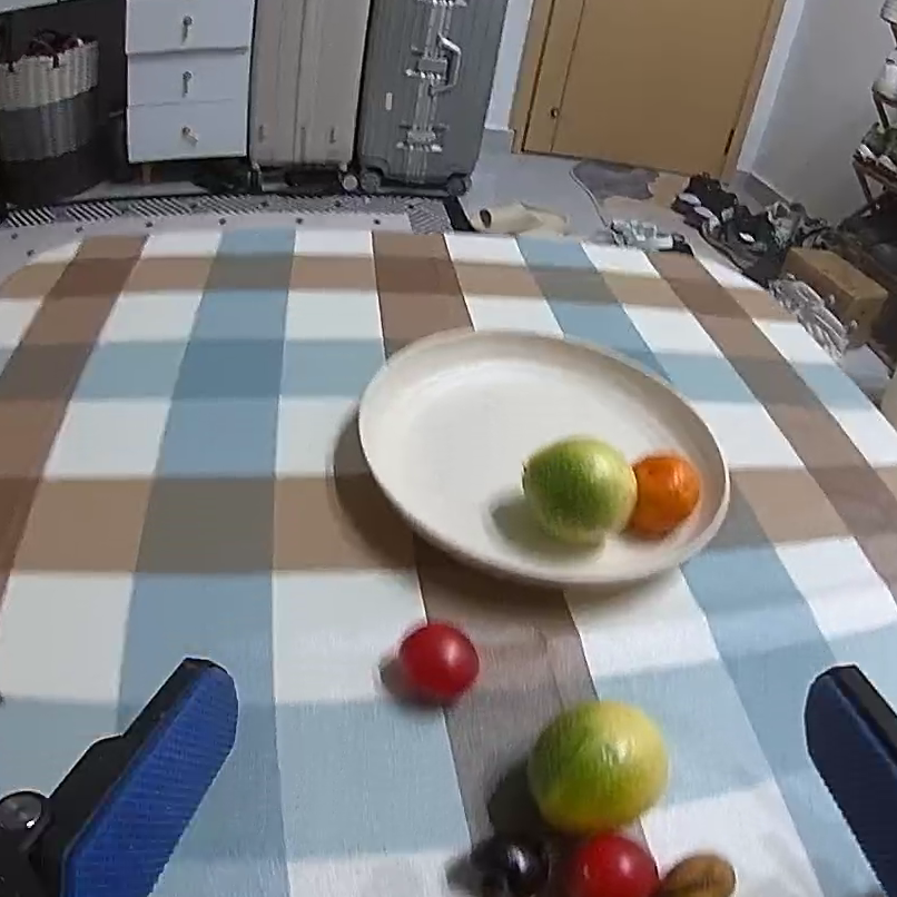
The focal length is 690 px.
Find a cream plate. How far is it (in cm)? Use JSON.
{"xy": [425, 373], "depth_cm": 39.4}
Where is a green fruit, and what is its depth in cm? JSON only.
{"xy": [575, 491], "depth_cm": 30.4}
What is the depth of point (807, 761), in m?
0.264
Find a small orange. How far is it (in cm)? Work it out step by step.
Position in the image: (664, 495)
Endpoints: (661, 539), (669, 453)
Span in pixels = √((669 − 661)² + (539 − 453)²) = 86 px
Real span ≈ 4.3 cm
Distance from the camera = focal length × real span ÷ span in pixels = 690 × 4.3 ÷ 86 = 34.5 cm
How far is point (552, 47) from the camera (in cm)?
203.0
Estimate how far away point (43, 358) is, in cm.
36.0
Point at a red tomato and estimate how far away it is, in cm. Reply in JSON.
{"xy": [440, 660], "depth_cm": 24.7}
